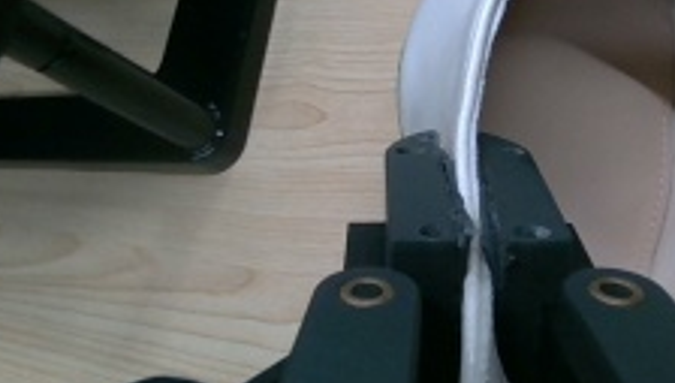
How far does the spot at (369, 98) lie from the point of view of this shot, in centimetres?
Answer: 22.0 cm, roughly.
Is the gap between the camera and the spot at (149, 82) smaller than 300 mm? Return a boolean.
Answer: True
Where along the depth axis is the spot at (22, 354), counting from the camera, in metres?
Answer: I'd say 0.262 m.
